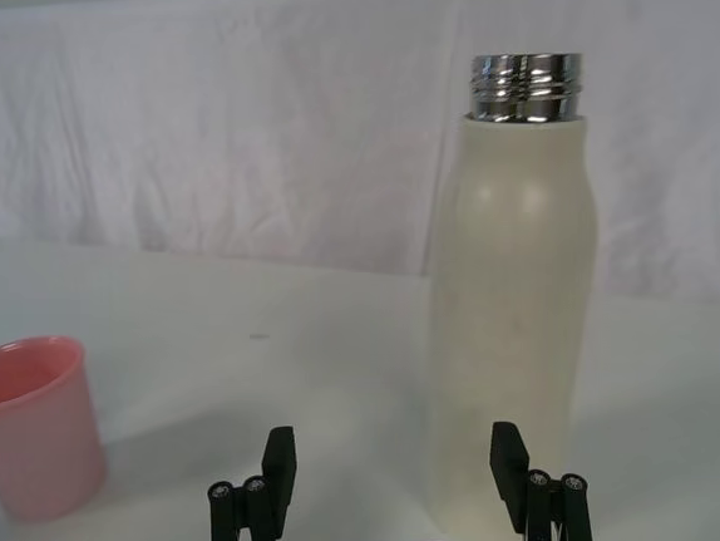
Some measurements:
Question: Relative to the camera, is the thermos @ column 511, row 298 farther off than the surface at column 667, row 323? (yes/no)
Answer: no

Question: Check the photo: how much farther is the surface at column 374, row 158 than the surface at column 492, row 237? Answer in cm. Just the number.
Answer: 40.1

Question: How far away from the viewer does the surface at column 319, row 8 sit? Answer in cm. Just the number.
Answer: 54.3

